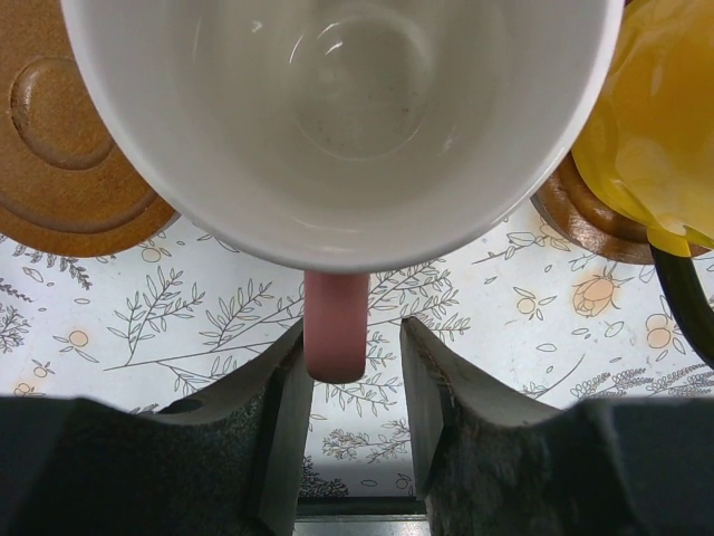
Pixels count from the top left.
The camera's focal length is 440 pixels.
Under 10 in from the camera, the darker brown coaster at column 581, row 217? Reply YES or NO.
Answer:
YES.
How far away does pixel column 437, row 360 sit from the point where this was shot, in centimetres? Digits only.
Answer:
10.2
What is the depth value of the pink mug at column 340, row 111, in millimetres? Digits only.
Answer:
149
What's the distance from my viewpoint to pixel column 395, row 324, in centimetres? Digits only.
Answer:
19.5
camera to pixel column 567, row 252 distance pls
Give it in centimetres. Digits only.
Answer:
18.5
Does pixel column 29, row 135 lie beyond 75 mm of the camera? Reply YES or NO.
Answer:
YES.
